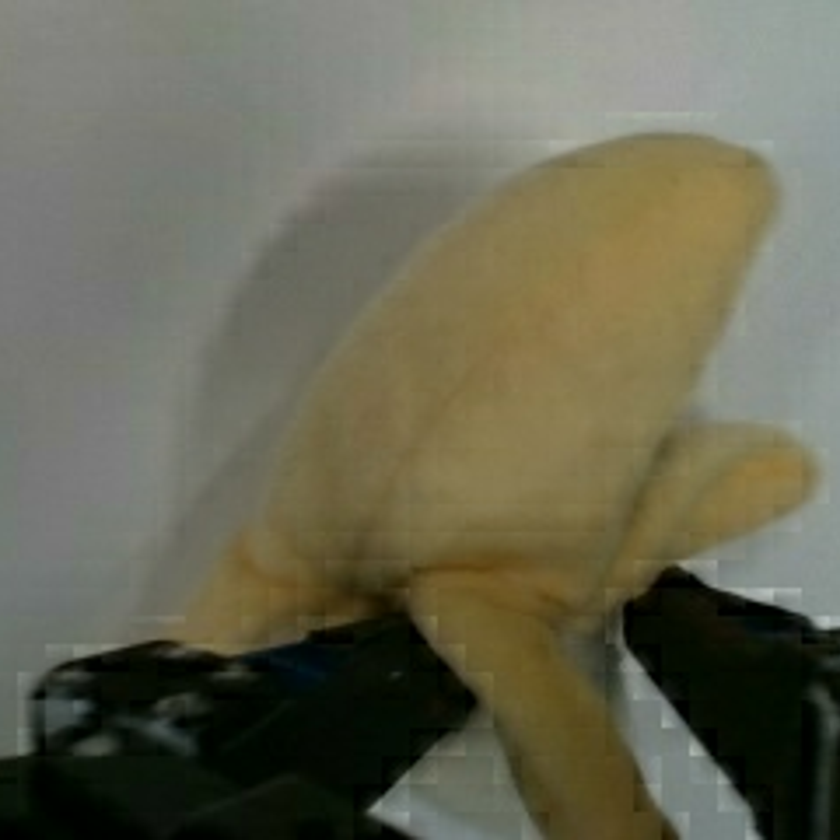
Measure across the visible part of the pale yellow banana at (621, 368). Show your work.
Actual size ≈ 7.8 cm
Edge pixels: (457, 671), (741, 148)
Apparent size = √((741 − 457)² + (671 − 148)²) = 595 px
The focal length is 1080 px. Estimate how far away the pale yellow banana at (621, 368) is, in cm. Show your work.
Distance from the camera = focal length × actual size / apparent size = 1080 × 7.8 / 595 = 14.2 cm
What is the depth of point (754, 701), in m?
0.137
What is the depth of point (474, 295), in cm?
14.2
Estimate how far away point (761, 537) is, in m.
0.159
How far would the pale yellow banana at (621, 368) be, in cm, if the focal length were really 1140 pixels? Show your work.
Distance from the camera = focal length × actual size / apparent size = 1140 × 7.8 / 595 = 14.9 cm
